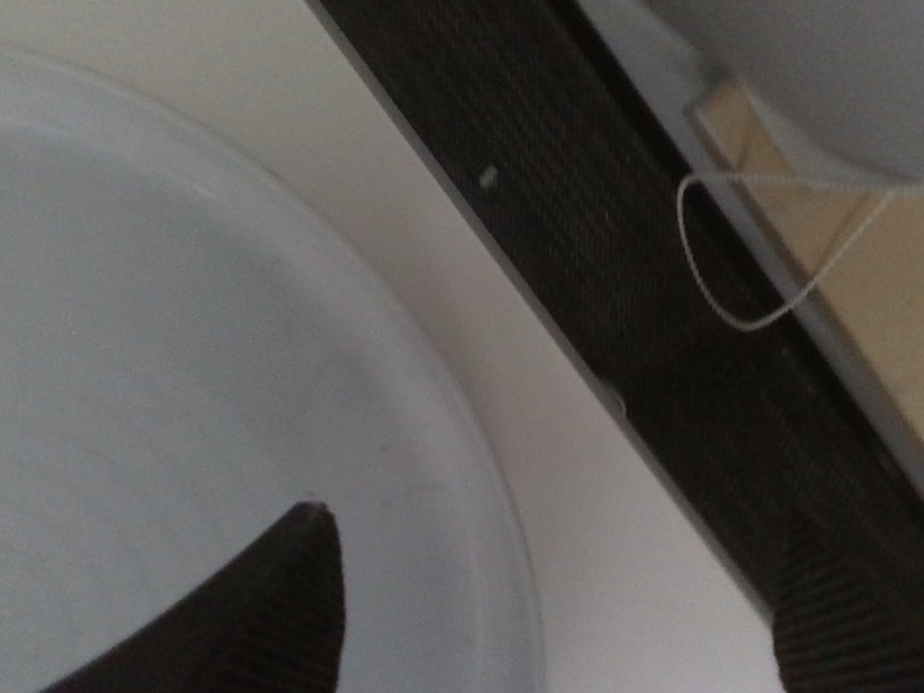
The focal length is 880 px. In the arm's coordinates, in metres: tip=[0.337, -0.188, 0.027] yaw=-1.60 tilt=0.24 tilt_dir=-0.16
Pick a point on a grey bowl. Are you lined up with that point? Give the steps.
Grey bowl: at (121, 383)
Spot straight below the gripper: (540, 527)
Offset right in the image ≈ -0.069 m
Offset up in the image ≈ 0.023 m
Image right, in the arm's axes = (cos(yaw), sin(yaw)) = (cos(-1.60), sin(-1.60)) = (-0.029, -1.000)
Image up, in the arm's axes = (-sin(yaw), cos(yaw)) = (1.000, -0.029)
Move = offset right × image right + offset up × image up = -0.069 × (-0.029, -1.000) + 0.023 × (1.000, -0.029) = (0.025, 0.068) m
New position = tip + move = (0.337, -0.188) + (0.025, 0.068) = (0.362, -0.120) m
Distance to move = √(0.025² + 0.068²) = 0.072 m
Lined up (within 0.02 m)? 0.072 ≥ 0.02, so no
